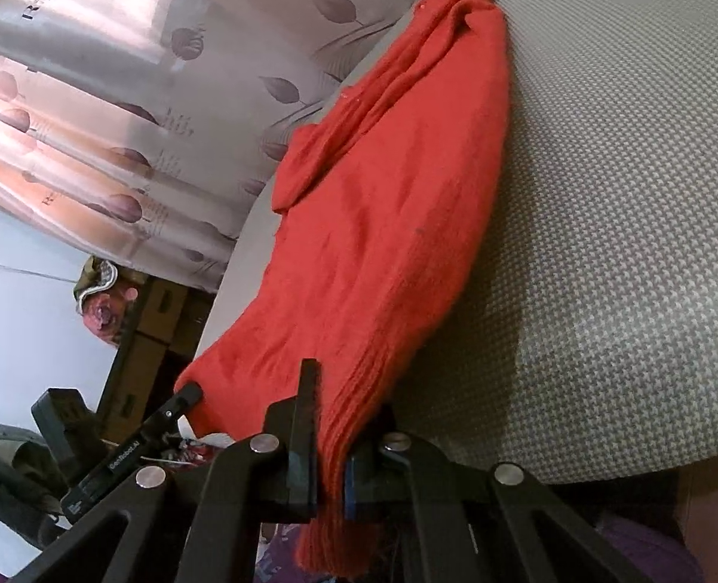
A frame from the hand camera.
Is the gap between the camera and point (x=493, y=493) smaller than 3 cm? No.
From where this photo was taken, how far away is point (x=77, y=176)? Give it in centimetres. Approx. 88.4 cm.
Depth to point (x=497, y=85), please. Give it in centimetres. Approx. 17.4 cm.
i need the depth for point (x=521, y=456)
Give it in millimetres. Approx. 112 mm.
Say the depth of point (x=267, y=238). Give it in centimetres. Approx. 61.1 cm.
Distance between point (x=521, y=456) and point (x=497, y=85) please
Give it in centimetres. Approx. 18.4 cm.
